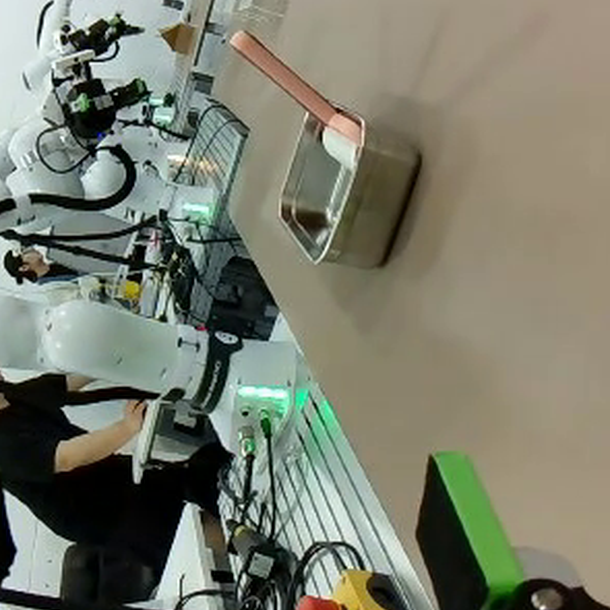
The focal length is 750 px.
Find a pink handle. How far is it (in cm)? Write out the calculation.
Pixel: (255, 52)
Edges: (233, 34), (360, 140)
Size in pixels = √((360 - 233)² + (140 - 34)²) = 165 px
Actual size ≈ 13.9 cm
Distance = focal length · actual size / size in pixels = 750 · 13.9 / 165 = 63.2 cm
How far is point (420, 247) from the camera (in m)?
0.566
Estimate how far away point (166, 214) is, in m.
2.429
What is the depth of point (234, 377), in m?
1.116
